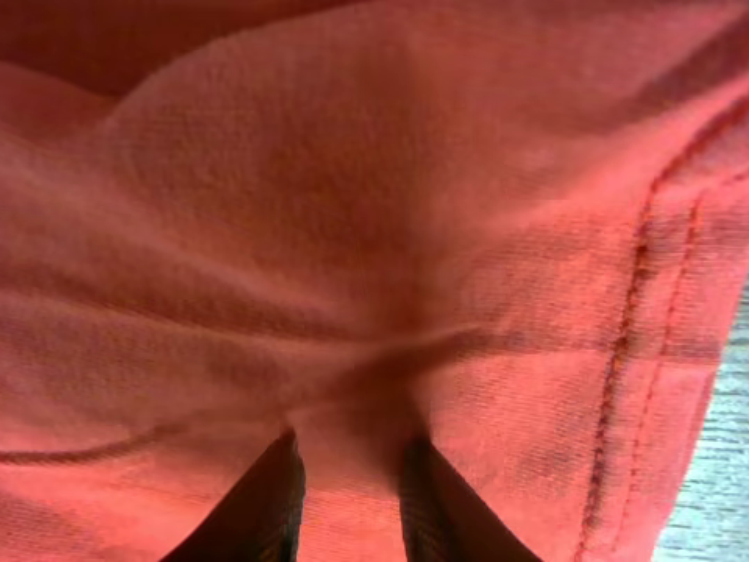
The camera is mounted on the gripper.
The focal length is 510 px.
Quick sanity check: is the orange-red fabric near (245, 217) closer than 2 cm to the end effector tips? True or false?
false

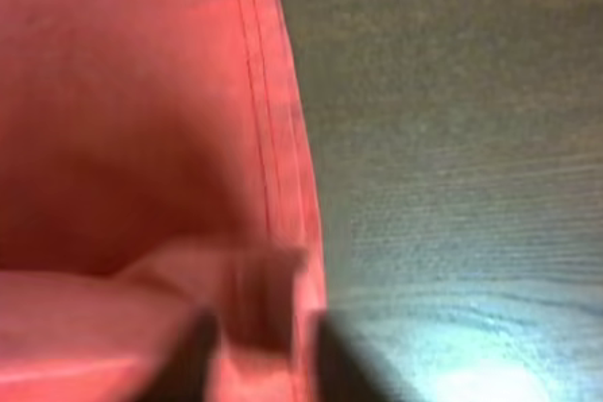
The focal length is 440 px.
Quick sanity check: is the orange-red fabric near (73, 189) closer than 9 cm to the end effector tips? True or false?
false

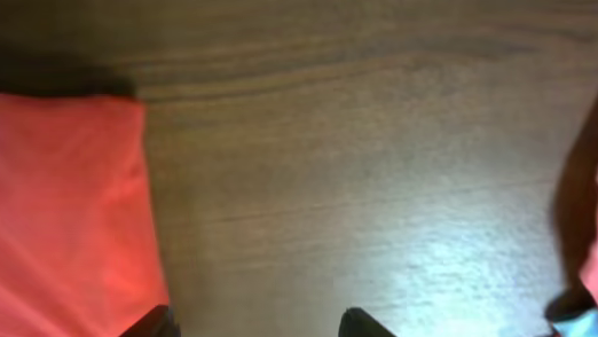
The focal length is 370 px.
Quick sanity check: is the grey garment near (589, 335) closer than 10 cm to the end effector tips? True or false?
false

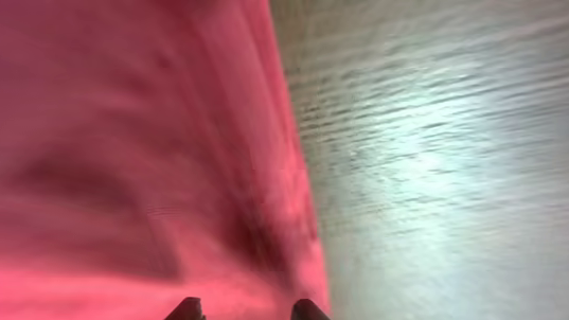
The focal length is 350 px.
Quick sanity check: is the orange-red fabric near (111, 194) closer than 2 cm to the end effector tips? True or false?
false

